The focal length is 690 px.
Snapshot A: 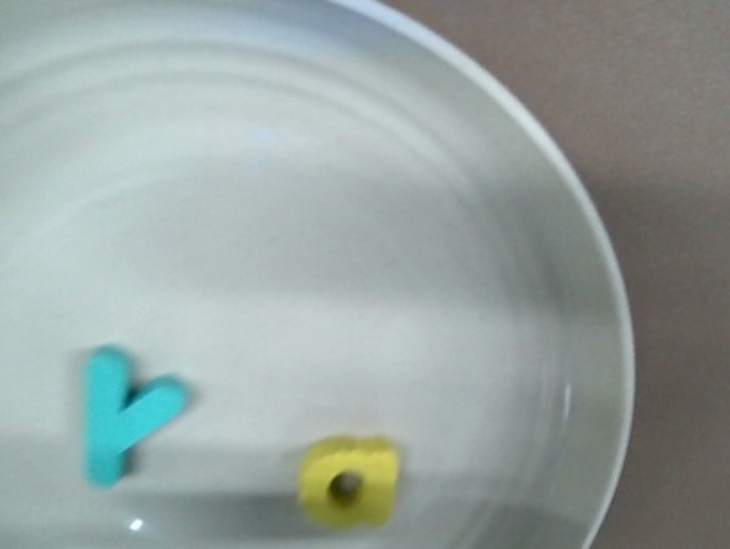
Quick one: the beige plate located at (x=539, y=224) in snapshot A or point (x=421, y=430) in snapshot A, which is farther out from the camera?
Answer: point (x=421, y=430) in snapshot A
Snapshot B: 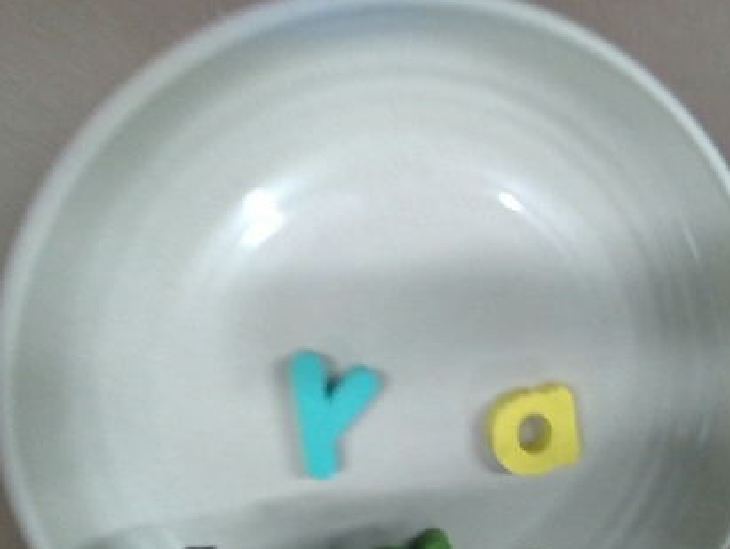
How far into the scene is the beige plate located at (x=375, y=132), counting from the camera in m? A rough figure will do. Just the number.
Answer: 0.18
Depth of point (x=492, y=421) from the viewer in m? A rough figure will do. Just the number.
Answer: 0.19
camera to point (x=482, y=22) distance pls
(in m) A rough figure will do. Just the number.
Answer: 0.17
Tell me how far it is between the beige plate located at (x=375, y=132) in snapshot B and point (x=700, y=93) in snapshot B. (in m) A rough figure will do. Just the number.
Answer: 0.10
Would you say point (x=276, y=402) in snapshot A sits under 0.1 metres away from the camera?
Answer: nope
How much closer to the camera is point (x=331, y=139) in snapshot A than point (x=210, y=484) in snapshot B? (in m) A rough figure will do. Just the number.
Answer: 0.03
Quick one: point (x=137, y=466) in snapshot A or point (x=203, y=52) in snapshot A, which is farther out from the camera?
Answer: point (x=137, y=466) in snapshot A
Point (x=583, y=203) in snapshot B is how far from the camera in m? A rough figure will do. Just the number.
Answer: 0.19
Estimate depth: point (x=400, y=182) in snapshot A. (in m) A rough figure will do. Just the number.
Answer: 0.16
